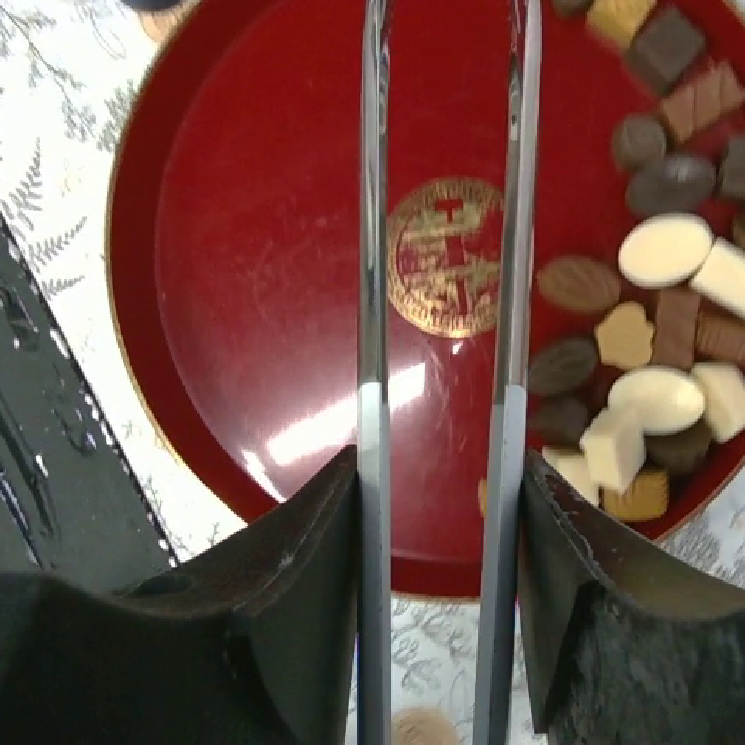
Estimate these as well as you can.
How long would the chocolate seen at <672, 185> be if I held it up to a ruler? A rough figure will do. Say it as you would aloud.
Thirty-seven millimetres.
